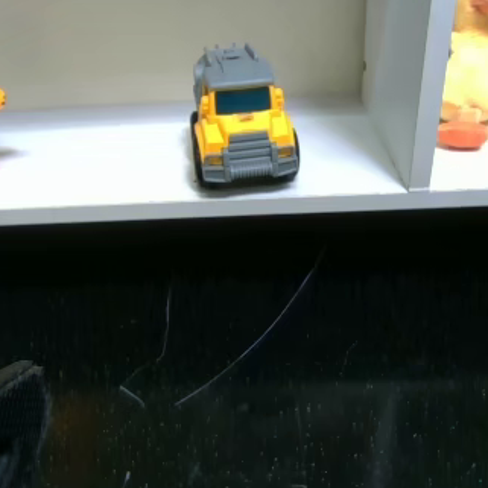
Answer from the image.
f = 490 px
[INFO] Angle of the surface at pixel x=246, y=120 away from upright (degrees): 62
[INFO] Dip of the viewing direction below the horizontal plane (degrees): 34
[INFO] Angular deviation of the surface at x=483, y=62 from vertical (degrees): 21
